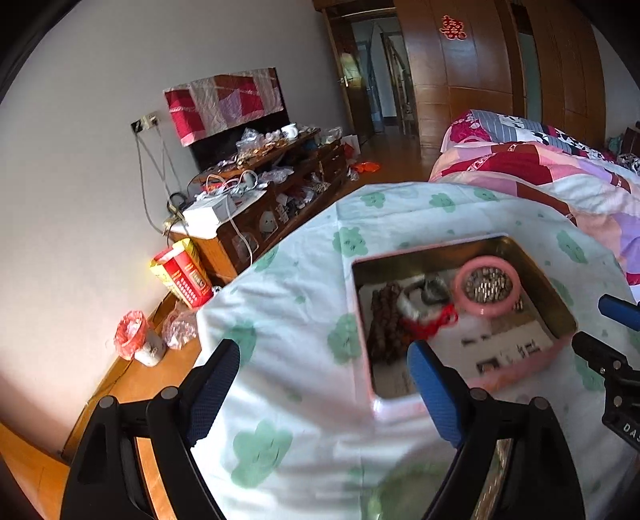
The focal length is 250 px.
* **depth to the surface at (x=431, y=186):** 41.4 cm
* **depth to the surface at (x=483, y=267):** 24.0 cm
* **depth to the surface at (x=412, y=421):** 16.0 cm
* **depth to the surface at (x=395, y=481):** 12.5 cm
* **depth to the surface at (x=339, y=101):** 243.1 cm
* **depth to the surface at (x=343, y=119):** 255.8 cm
